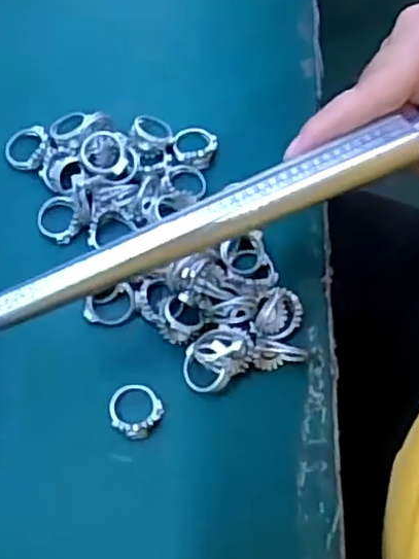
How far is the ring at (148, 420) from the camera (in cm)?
29.0
